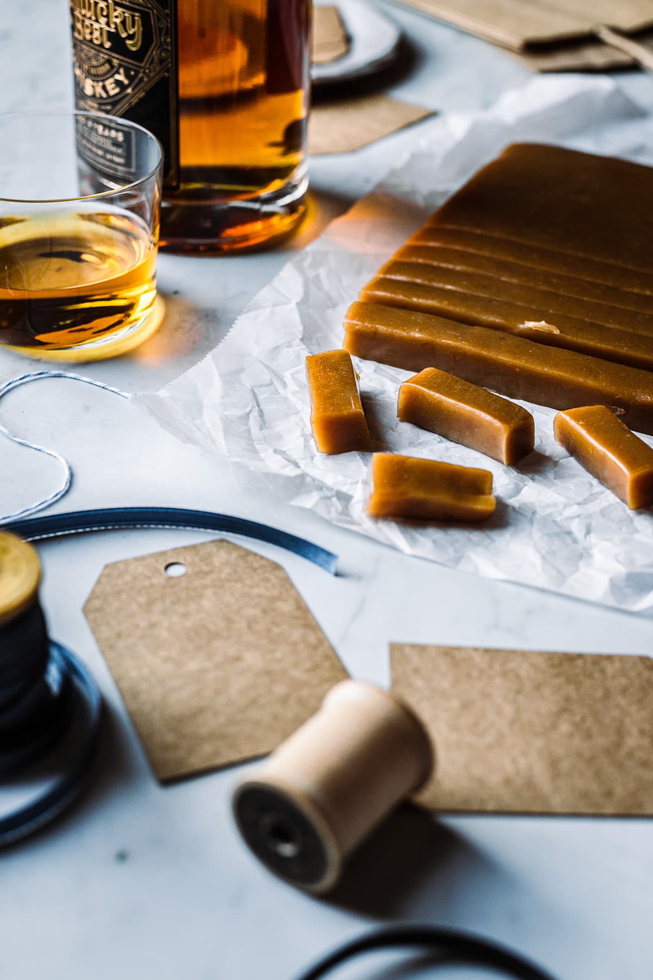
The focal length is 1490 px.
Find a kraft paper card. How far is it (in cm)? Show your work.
Pixel: (209, 655)
Edge pixels: (102, 573), (300, 723)
Size in the image = sqrt((300 - 102)^2 + (723 - 573)^2) = 248 px
Actual size: about 5.8 cm
Distance = focal length * actual size / size in the image = 1490 * 5.8 / 248 = 34.8 cm
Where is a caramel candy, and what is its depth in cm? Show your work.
Pixel: (467, 415)
Edge pixels: (400, 387), (534, 443)
Size in the image = sqrt((534 - 400)^2 + (443 - 387)^2) = 145 px
Actual size: about 4.0 cm
Distance = focal length * actual size / size in the image = 1490 * 4.0 / 145 = 41.1 cm
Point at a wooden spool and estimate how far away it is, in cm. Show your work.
Pixel: (333, 784)
Edge pixels: (263, 861), (404, 705)
Size in the image = sqrt((404 - 263)^2 + (861 - 705)^2) = 210 px
Actual size: about 4.1 cm
Distance = focal length * actual size / size in the image = 1490 * 4.1 / 210 = 29.1 cm
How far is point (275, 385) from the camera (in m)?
0.43
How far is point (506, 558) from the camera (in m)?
0.38
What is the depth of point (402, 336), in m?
0.44
